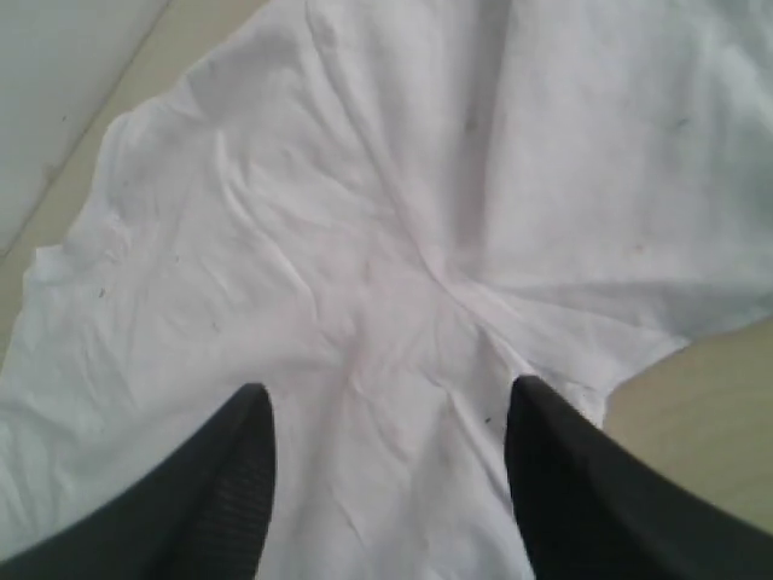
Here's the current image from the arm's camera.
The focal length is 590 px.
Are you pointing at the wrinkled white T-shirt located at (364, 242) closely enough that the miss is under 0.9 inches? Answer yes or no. Yes
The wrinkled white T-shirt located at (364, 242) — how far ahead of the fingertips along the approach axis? 13.4 centimeters
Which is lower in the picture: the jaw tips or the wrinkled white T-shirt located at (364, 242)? The jaw tips
